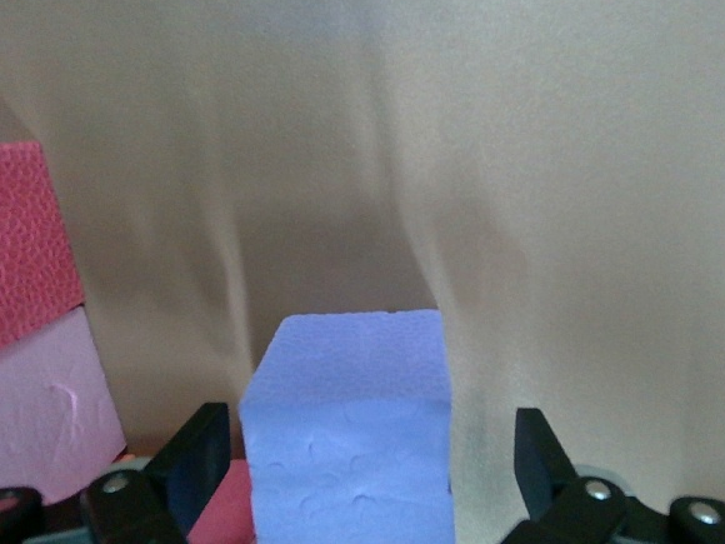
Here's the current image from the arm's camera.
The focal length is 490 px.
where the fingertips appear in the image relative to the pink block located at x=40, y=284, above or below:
below
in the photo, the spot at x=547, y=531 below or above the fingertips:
below
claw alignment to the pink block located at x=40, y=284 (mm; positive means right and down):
-110, -51
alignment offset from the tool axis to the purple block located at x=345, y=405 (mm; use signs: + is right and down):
-4, -27
